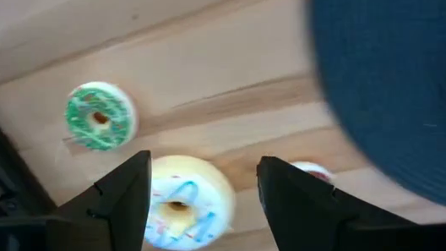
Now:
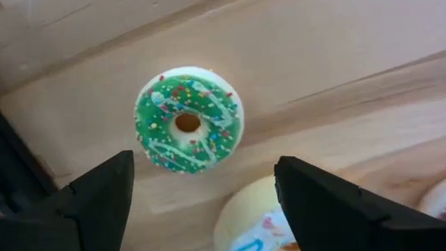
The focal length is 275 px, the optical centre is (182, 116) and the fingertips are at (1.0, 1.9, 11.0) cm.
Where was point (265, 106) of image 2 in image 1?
[154, 109]
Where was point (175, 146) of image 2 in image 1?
[90, 132]
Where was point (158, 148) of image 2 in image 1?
[78, 133]
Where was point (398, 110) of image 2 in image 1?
[243, 117]
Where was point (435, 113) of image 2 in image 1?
[268, 121]
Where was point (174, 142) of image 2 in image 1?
[90, 129]
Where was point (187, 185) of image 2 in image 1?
[103, 159]
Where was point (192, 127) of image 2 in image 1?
[103, 120]
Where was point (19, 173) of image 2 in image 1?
out of view
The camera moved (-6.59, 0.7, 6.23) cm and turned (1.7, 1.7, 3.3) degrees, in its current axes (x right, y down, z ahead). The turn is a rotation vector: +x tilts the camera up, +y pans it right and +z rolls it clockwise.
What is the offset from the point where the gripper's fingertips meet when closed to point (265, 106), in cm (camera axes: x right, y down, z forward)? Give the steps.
In image 1: (154, 109)
Lens distortion: small
Without the rotation = (154, 109) rotated by (-1.7, -1.7, -3.3) degrees = (146, 119)
Shift in x = 146 - 265 = -119 px
Pixels from centre = 146 - 182 = -36 px
Depth = (focal length · move right - pixels from centre · move ahead) / shift = (275 · (-6.59) - (-36) · 6.23) / (-119) = (-1812.25 - (-224.28)) / (-119) = -1587.97 / (-119) = 13.3 cm
Right of the camera = (x - centre x) · depth / focal length = (265 - 182) · 13.3 / 275 = 4.0 cm
Down from the camera = (y - centre y) · depth / focal length = (106 - 116) · 13.3 / 275 = -0.5 cm
Offset = (right, down, depth) - fingertips = (4.0, -0.5, 13.3) - (1.0, 1.9, 11.0) = (3.0, -2.4, 2.3) cm
Would the fingertips close on that exact spot? no
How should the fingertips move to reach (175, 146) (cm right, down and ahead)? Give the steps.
In image 1: (90, 132)
Lens distortion: small
Without the rotation = (90, 132) rotated by (-1.7, -1.7, -3.3) degrees = (82, 146)
Shift in x = 82 - 175 = -93 px
Pixels from centre = 82 - 182 = -100 px
Depth = (focal length · move right - pixels from centre · move ahead) / shift = (275 · (-6.59) - (-100) · 6.23) / (-93) = (-1812.25 - (-623)) / (-93) = -1189.25 / (-93) = 12.8 cm
Right of the camera = (x - centre x) · depth / focal length = (175 - 182) · 12.8 / 275 = -0.3 cm
Down from the camera = (y - centre y) · depth / focal length = (146 - 116) · 12.8 / 275 = 1.4 cm
Offset = (right, down, depth) - fingertips = (-0.3, 1.4, 12.8) - (1.0, 1.9, 11.0) = (-1.3, -0.5, 1.8) cm
Would the fingertips close on that exact spot? no
